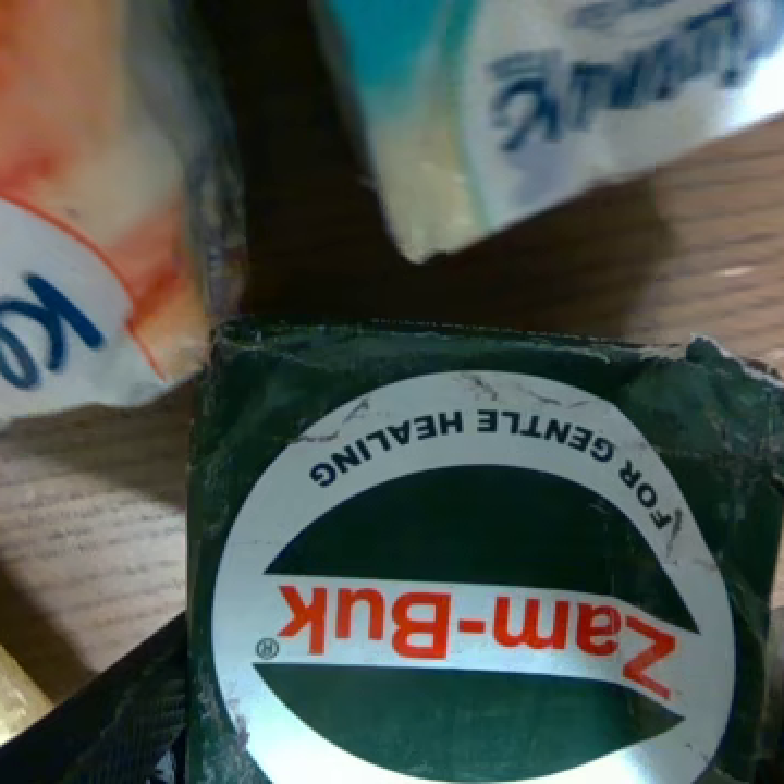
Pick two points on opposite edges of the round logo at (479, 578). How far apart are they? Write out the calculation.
Physical span ≈ 5.0 cm
Edges: (218, 578), (719, 578)
Span in pixels = 719 − 218 = 501 px
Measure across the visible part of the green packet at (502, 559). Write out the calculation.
Physical span ≈ 5.9 cm
Edges: (190, 549), (774, 569)
Span in pixels = √((774 − 190)² + (569 − 549)²) = 584 px
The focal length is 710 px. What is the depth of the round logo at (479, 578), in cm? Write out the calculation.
Depth = focal length × physical span ÷ span in pixels = 710 × 5.0 ÷ 501 = 7.1 cm
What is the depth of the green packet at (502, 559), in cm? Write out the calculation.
Depth = focal length × physical span ÷ span in pixels = 710 × 5.9 ÷ 584 = 7.2 cm
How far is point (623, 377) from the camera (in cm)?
6.9
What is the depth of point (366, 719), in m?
0.072
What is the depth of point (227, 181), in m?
0.080
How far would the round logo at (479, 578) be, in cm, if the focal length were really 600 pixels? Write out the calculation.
Depth = focal length × physical span ÷ span in pixels = 600 × 5.0 ÷ 501 = 6.0 cm
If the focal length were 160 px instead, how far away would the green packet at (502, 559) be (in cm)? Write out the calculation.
Depth = focal length × physical span ÷ span in pixels = 160 × 5.9 ÷ 584 = 1.6 cm
